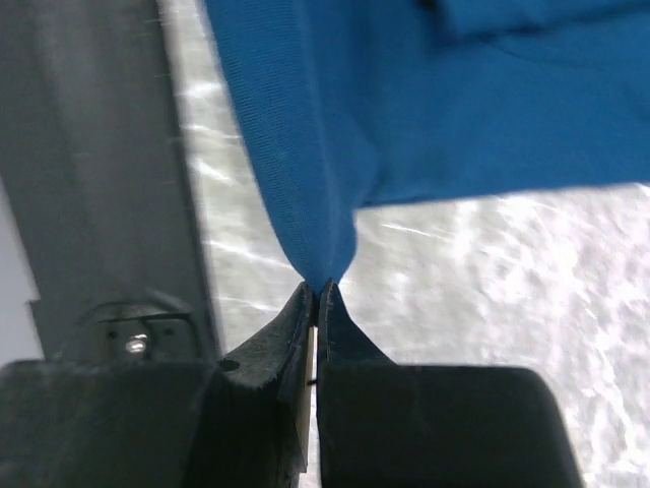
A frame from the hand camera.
estimated depth of the spot at pixel 406,243 = 26.8 centimetres
sensor-to-cloth @ 316,218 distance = 13.1 centimetres
the spot at pixel 298,297 depth (from camera) = 12.9 centimetres
nearest to cam (the spot at pixel 595,228|the spot at pixel 601,38) = the spot at pixel 601,38
the spot at pixel 9,222 depth estimate = 25.6 centimetres
the spot at pixel 12,277 depth estimate = 26.9 centimetres
distance from camera to the spot at pixel 598,456 = 33.2 centimetres
distance from the cloth @ 316,218 to the spot at pixel 298,297 = 2.6 centimetres
